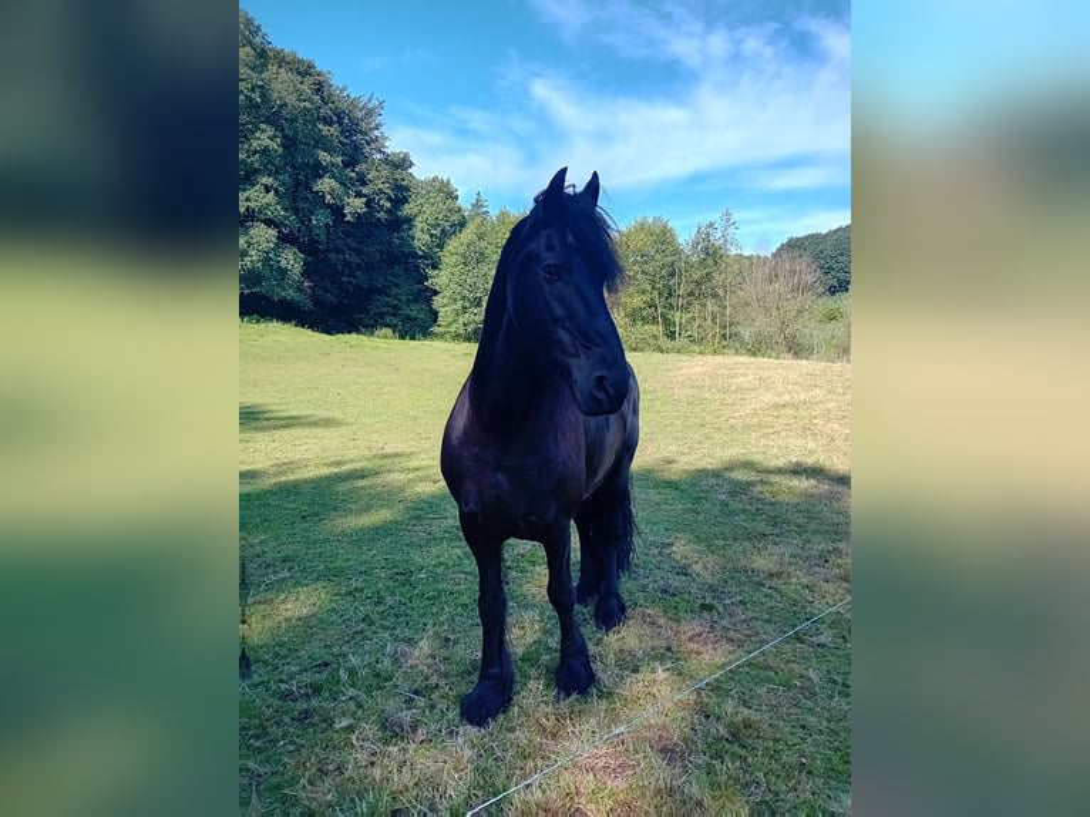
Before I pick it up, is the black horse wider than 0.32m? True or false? true
